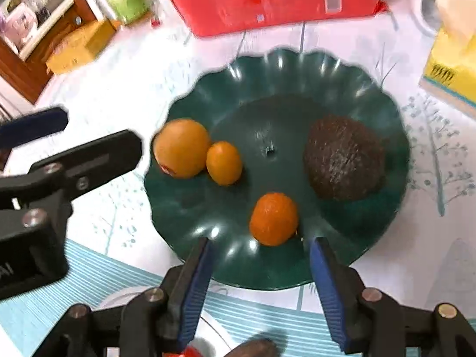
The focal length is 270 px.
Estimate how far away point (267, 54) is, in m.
0.27
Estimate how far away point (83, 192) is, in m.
0.08
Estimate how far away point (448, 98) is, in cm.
21.8
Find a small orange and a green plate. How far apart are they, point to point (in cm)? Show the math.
Small orange: pixel (273, 223), depth ≈ 17.9 cm
Green plate: pixel (261, 105), depth ≈ 26.5 cm
Difference in the image plane ≈ 10.4 cm
Depth difference = 26.5 - 17.9 = 8.6 cm
Total distance = √(difference in the image plane² + depth difference²) = √(10.4² + 8.6²) = 13.5 cm
